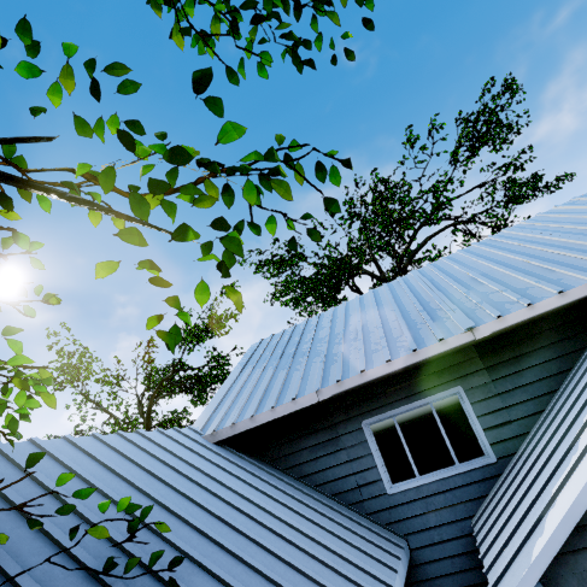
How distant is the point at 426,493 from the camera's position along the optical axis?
665 centimetres

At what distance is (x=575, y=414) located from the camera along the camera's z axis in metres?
4.75

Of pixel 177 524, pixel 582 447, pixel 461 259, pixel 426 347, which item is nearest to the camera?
pixel 582 447

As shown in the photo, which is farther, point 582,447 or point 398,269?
point 398,269

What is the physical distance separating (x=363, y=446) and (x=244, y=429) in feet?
7.86

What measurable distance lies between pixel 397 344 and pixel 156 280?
615 centimetres

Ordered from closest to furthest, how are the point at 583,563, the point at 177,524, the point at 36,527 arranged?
the point at 36,527, the point at 583,563, the point at 177,524

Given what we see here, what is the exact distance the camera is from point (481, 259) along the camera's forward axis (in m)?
10.2

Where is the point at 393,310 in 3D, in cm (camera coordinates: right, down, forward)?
(256, 48, 987)

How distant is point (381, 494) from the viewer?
6.91 metres

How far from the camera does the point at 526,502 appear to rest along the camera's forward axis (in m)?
4.52

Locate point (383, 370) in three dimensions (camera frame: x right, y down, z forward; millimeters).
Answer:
(1654, 1445, 6952)

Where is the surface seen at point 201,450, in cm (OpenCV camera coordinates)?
(-175, 302, 712)

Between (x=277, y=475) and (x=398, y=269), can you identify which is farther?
(x=398, y=269)

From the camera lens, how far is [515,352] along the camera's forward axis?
6.83 m

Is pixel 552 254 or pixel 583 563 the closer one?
pixel 583 563

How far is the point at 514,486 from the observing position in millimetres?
5343

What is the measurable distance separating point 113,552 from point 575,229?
1070cm

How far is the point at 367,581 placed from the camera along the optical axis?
4.67m

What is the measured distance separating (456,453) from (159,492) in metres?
5.08

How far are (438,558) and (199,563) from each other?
15.5 ft

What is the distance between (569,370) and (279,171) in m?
6.44

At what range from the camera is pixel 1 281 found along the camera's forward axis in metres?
2.66
